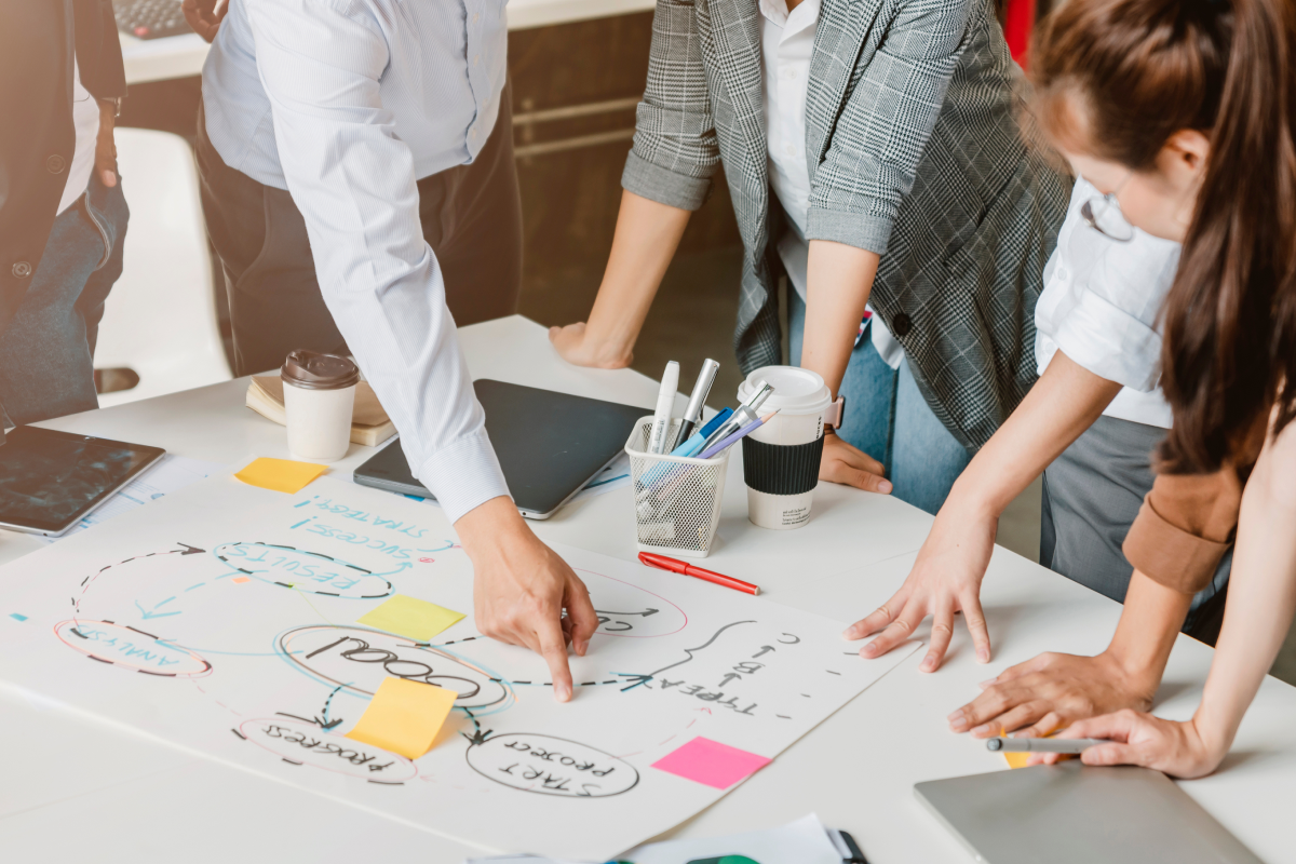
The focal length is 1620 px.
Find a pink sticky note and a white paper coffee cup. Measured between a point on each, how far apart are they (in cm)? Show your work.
Pink sticky note: pixel (712, 764), depth ≈ 124.9 cm
White paper coffee cup: pixel (784, 447), depth ≈ 152.4 cm
Offset in the image plane ≈ 25.4 cm
Depth offset = 152.4 − 124.9 = 27.5 cm
Distance = √(offset in the image plane² + depth offset²) = √(25.4² + 27.5²) = 37.4 cm
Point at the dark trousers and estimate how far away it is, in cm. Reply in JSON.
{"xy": [287, 264], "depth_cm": 221.5}
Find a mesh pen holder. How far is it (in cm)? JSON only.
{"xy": [674, 496], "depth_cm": 149.2}
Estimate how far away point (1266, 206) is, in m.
1.143
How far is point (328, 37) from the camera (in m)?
1.462
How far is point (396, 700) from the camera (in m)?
1.283
